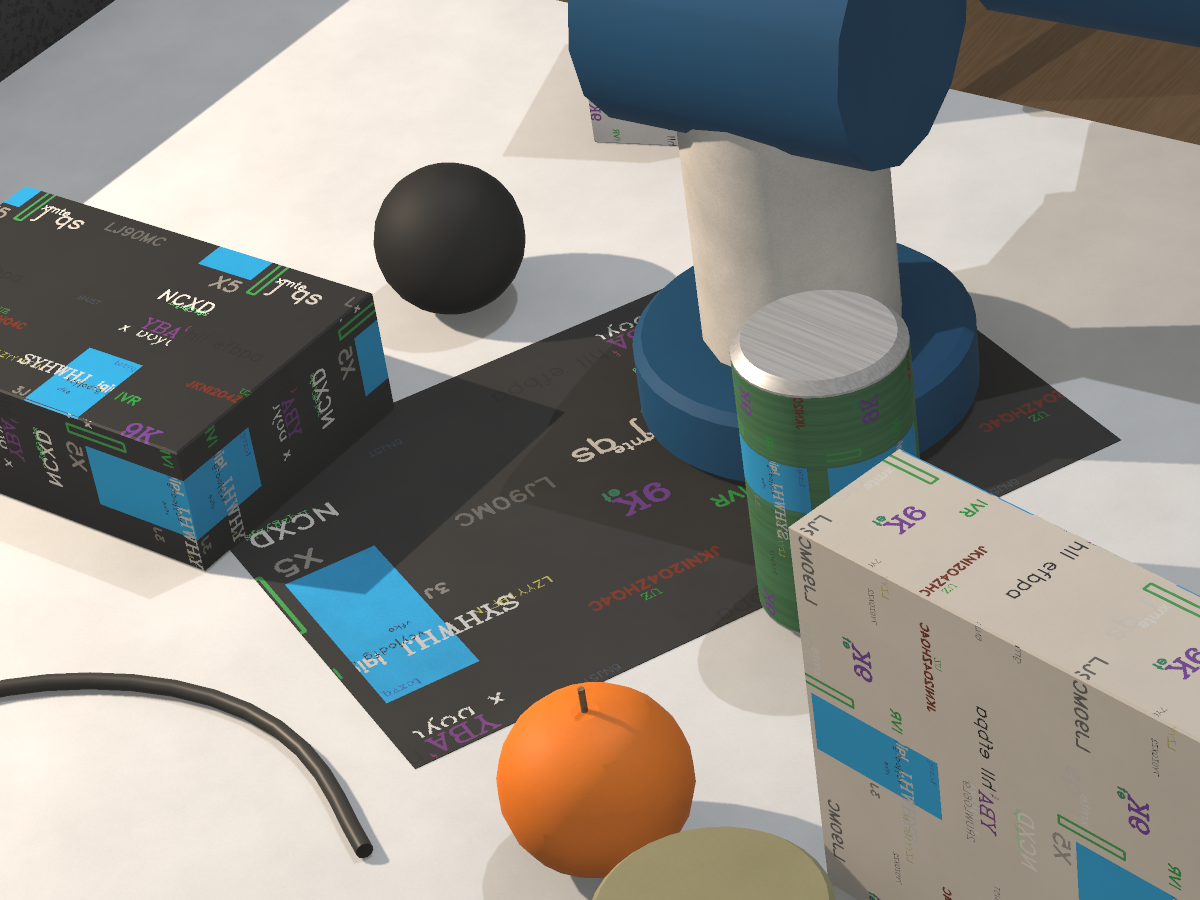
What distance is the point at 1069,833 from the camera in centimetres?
105.8

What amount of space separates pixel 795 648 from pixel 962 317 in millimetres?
181

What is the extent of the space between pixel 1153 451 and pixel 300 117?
502mm

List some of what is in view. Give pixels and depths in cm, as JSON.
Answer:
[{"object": "ball", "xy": [449, 238], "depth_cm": 145.7}]

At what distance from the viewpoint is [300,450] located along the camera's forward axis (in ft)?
4.599

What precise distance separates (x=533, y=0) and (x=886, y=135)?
0.468m

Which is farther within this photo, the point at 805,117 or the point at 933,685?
the point at 805,117

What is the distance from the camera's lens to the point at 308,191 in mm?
1602

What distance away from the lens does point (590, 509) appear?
137.4 cm

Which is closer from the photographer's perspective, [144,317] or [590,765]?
[590,765]

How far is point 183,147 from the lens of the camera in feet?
5.411

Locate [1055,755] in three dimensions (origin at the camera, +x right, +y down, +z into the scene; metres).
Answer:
(0.140, 0.094, 1.043)

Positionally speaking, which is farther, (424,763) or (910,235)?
(910,235)

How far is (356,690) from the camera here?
1.300 metres

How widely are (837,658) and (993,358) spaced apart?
345 millimetres

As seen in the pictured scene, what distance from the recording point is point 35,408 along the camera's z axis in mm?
1379

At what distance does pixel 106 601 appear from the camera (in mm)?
1365

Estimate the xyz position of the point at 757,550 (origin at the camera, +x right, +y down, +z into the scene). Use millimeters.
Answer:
(60, 38, 1285)
